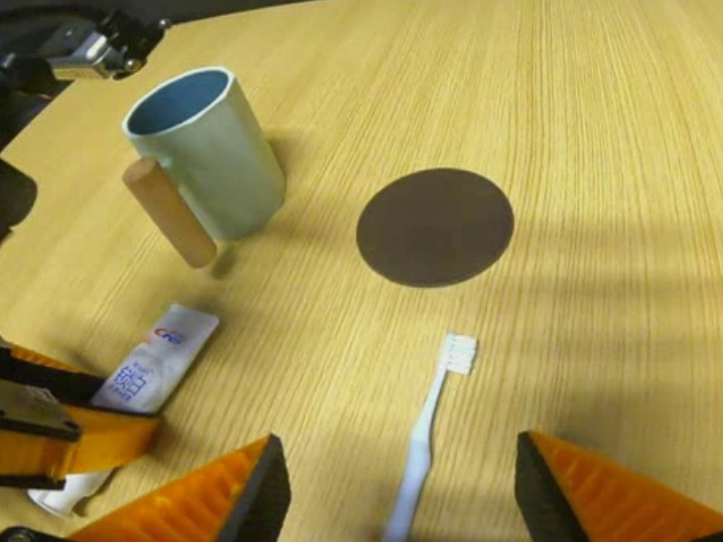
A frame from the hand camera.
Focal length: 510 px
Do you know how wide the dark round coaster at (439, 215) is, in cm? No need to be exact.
Approx. 9 centimetres.
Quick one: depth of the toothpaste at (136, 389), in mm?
Approx. 220 millimetres.
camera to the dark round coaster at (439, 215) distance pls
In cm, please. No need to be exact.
Approx. 27 centimetres.
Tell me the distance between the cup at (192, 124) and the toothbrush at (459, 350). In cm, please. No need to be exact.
Approx. 18 centimetres.
